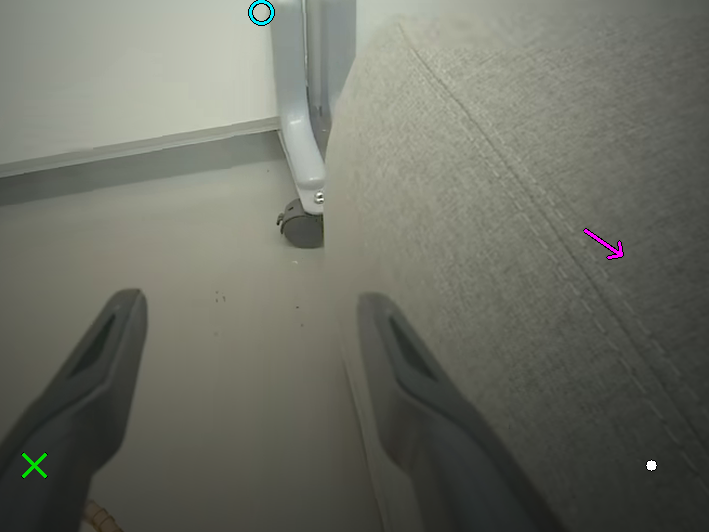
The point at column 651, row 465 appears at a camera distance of 142 millimetres.
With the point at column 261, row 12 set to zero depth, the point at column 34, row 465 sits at -567 millimetres.
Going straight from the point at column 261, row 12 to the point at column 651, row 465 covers 630 millimetres.
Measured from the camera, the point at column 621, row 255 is 171 millimetres away.
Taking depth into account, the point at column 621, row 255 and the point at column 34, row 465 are 161 millimetres apart.
